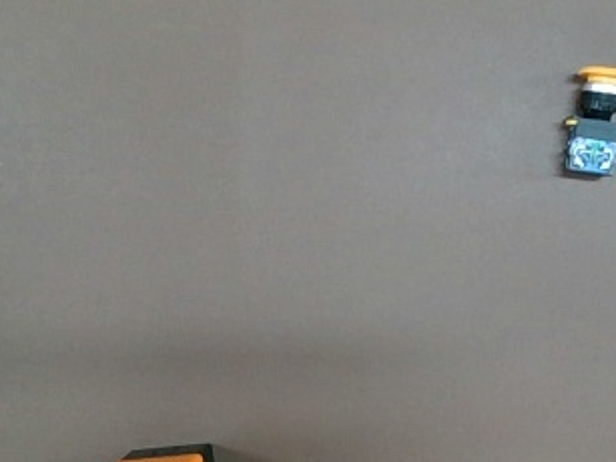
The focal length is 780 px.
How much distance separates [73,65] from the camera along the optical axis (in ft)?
2.15

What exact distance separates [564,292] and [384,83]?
21.7cm

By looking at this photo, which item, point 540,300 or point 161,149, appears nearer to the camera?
point 540,300

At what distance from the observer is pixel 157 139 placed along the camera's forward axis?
0.65 metres

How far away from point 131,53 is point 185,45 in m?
0.04

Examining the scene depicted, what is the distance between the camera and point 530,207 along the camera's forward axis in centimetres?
60.3

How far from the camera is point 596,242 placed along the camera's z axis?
595 mm

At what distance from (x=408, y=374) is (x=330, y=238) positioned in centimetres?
12.7

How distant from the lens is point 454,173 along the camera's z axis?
2.005 ft

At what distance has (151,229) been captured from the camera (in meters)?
0.65

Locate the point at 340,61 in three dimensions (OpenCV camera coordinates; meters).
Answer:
(0.026, -0.130, 0.623)

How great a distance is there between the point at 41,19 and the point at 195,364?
300 mm

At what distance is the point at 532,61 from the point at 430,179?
11.9 centimetres

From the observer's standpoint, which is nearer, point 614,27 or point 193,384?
point 614,27

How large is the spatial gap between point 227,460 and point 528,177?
337 millimetres

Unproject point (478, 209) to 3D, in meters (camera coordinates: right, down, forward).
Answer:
(0.135, -0.016, 0.609)

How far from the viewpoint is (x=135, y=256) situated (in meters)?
0.65

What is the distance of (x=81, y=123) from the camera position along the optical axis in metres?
0.66

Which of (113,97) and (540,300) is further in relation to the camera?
(113,97)

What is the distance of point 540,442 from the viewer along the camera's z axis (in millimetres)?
603

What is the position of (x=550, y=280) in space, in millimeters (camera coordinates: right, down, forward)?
(192, 39, 601)
